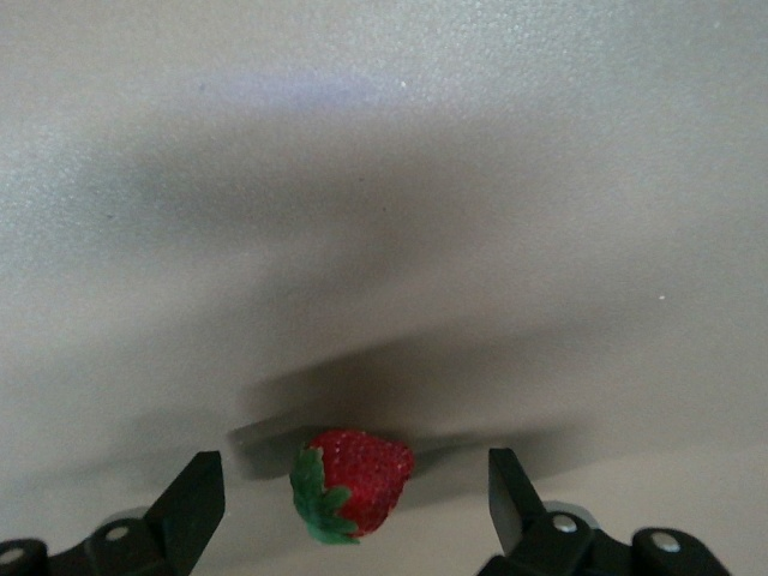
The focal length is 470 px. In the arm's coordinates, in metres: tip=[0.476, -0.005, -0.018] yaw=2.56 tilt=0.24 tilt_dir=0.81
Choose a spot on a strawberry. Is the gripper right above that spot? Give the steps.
Strawberry: at (351, 474)
Going straight down, the gripper lands at: (356, 458)
Error right in the image: about 0.002 m
Error up in the image: about 0.019 m (measured in the arm's xy plane; from this camera angle, the point appears below the landing spot)
Image right, in the arm's axes = (cos(yaw), sin(yaw)) = (cos(2.56), sin(2.56)) = (-0.836, 0.549)
Image up, in the arm's axes = (-sin(yaw), cos(yaw)) = (-0.549, -0.836)
Move = error right * image right + error up * image up = 0.002 * (-0.836, 0.549) + 0.019 * (-0.549, -0.836) = (-0.012, -0.015) m
New position = tip + move = (0.476, -0.005) + (-0.012, -0.015) = (0.464, -0.020) m
Distance to move = sqrt((-0.012)^2 + (-0.015)^2) = 0.019 m
Lined up (within 0.02 m)? 0.019 < 0.02, so yes
